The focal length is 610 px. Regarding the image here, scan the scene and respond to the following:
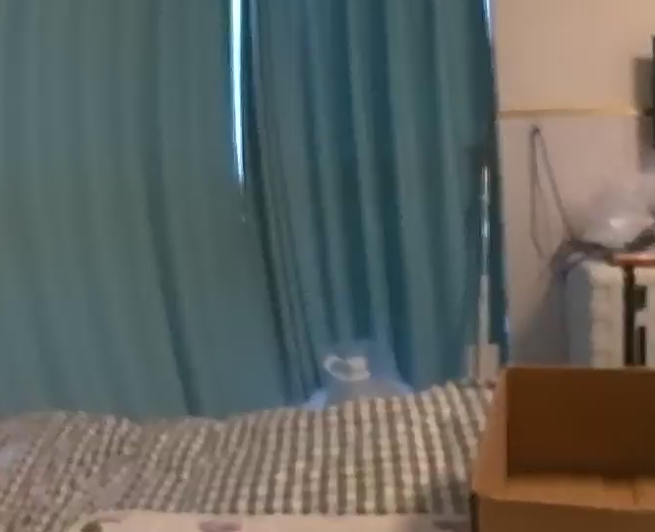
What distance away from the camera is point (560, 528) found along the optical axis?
0.315 m

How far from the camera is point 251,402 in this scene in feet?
6.944

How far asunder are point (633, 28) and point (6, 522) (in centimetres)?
229.7

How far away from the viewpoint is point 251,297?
227.6 cm

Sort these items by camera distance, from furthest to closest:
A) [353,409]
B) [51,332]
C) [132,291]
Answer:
[132,291] → [51,332] → [353,409]

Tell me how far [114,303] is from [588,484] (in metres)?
1.268

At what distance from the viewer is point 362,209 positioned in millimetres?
2316

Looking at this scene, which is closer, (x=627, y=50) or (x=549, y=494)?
(x=549, y=494)

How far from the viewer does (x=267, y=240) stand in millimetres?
2377

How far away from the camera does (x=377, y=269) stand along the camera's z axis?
2340mm

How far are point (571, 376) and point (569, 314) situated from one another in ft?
5.186

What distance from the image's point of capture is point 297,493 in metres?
0.565

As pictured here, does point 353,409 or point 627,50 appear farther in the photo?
point 627,50

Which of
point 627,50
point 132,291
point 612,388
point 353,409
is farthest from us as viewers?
point 627,50

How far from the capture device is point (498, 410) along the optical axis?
454 mm

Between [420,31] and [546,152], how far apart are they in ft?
2.214

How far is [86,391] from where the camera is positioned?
132.3 centimetres

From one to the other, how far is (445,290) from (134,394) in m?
1.265

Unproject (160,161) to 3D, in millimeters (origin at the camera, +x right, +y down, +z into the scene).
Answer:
(-495, -316, 1722)

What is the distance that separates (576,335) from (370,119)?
111.0cm

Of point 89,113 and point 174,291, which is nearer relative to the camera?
point 89,113

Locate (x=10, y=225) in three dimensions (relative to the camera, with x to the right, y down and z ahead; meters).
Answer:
(-0.665, -0.119, 1.143)

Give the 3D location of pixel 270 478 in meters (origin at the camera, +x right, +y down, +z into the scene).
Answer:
(-0.064, 0.213, 0.600)
